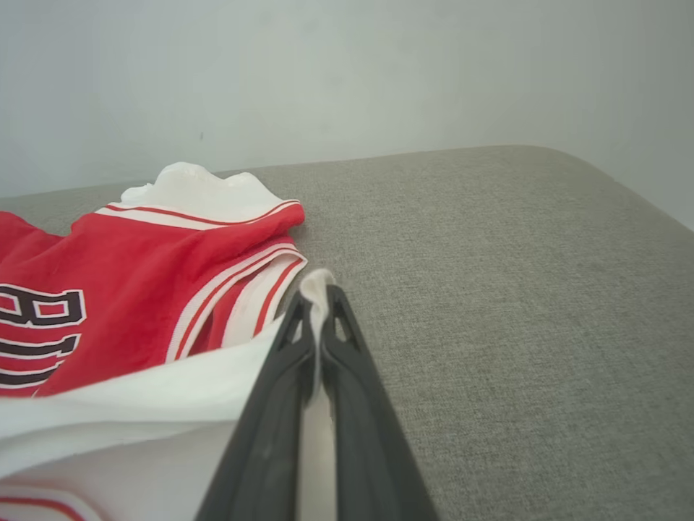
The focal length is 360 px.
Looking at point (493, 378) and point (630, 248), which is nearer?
point (493, 378)

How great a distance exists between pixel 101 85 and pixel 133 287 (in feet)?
1.35

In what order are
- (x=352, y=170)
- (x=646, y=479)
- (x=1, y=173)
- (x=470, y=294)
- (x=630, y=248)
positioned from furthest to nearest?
(x=1, y=173) → (x=352, y=170) → (x=630, y=248) → (x=470, y=294) → (x=646, y=479)

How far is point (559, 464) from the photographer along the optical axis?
13.7 cm

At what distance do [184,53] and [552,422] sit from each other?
1.716ft

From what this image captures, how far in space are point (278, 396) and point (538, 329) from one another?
6.34 inches

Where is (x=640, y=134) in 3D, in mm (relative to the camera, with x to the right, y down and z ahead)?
(455, -196, 555)

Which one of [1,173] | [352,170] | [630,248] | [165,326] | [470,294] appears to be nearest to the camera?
[165,326]

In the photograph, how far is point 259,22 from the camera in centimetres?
42.4

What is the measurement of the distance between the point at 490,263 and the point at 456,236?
31 mm

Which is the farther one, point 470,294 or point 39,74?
point 39,74

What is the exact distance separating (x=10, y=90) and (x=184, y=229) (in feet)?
1.43

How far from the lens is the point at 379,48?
0.46 meters

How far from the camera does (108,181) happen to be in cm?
51.7

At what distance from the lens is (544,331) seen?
183 millimetres

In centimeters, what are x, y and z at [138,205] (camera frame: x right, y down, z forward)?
(-15.7, -4.1, 25.8)

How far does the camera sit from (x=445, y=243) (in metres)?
0.24

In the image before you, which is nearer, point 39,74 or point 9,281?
point 9,281

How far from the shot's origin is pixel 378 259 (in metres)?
0.23

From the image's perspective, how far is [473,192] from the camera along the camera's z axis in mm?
299

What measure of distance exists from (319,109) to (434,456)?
0.46 metres

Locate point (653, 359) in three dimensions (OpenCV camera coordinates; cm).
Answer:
(14.7, 4.8, 17.2)

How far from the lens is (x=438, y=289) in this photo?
0.20 metres
